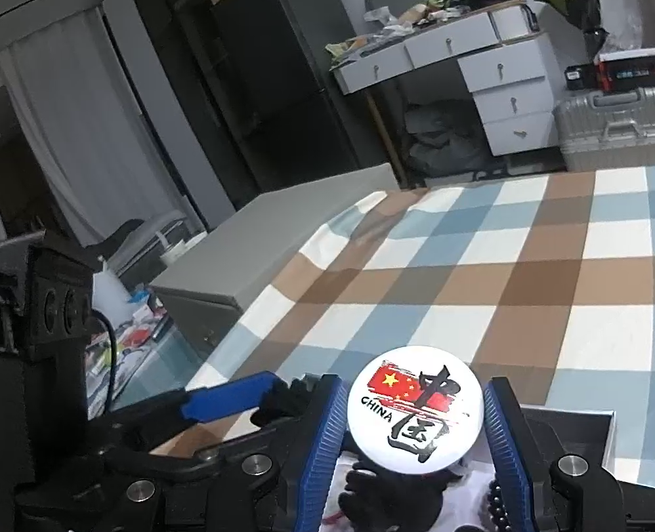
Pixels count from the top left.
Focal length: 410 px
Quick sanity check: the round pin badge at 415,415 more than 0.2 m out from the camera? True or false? false
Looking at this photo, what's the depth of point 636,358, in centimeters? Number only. 19.2
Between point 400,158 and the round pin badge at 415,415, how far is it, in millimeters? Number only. 2052
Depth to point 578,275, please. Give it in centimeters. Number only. 28.4
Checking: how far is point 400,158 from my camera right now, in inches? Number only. 80.4
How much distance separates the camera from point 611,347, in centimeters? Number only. 21.1
